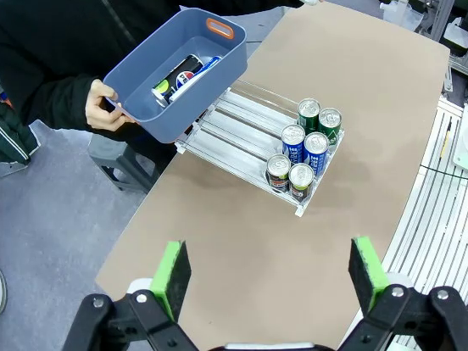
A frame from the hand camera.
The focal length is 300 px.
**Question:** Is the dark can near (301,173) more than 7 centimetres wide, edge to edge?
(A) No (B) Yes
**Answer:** A

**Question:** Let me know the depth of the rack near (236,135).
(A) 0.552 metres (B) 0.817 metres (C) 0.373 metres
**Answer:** B

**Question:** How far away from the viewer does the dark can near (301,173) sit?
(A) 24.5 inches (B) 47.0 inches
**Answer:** A

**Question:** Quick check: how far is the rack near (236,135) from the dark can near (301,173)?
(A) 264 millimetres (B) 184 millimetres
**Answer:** A

